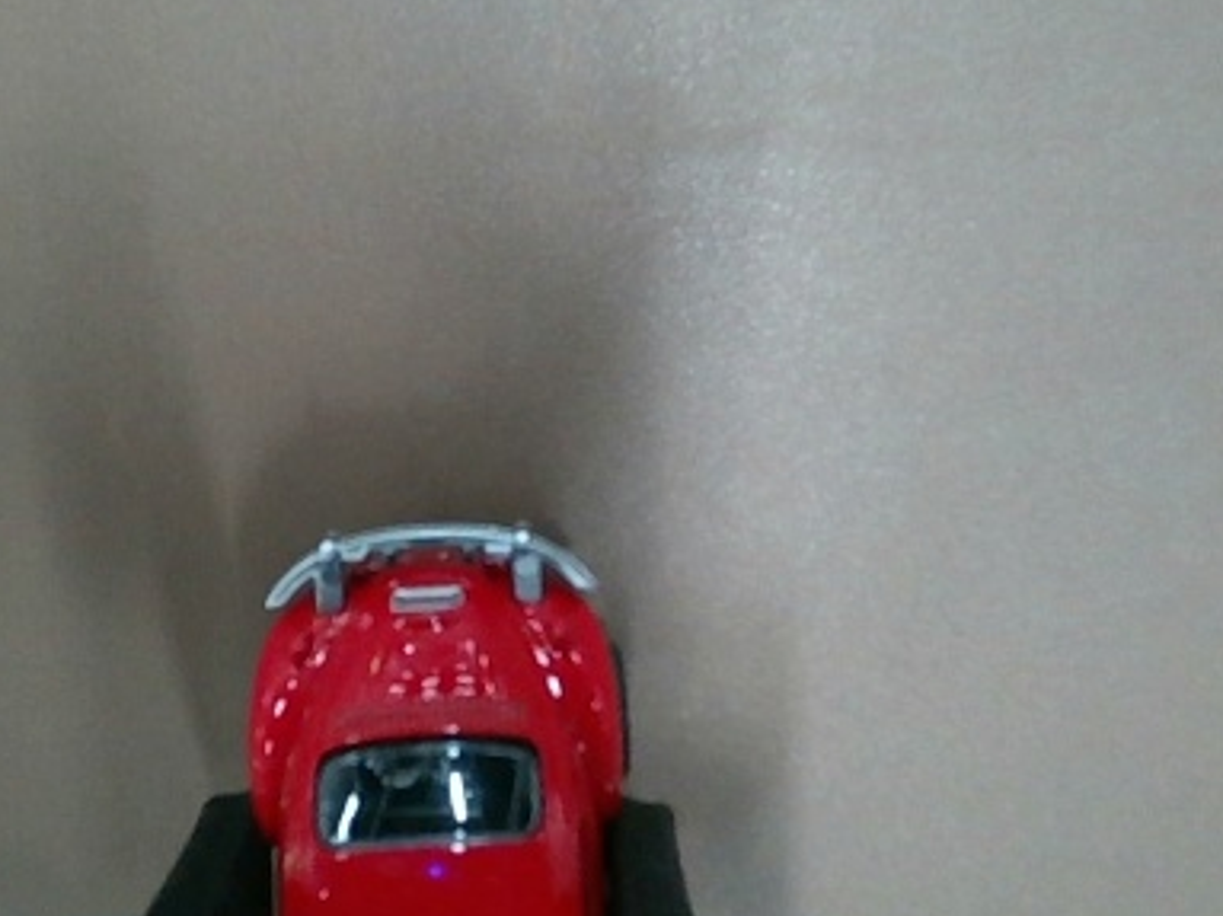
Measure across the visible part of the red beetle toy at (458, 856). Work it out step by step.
Physical size ~ 3.5 cm
Endpoints: (276, 856), (608, 856)
Apparent size = 608 - 276 = 332 px
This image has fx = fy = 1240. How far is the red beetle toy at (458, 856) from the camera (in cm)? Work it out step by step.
Distance = focal length * physical size / apparent size = 1240 * 3.5 / 332 = 13.1 cm
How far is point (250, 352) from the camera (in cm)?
15.0
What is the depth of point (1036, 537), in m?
0.155
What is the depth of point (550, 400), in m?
0.151
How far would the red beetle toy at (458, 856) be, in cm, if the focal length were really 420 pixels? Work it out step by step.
Distance = focal length * physical size / apparent size = 420 * 3.5 / 332 = 4.4 cm
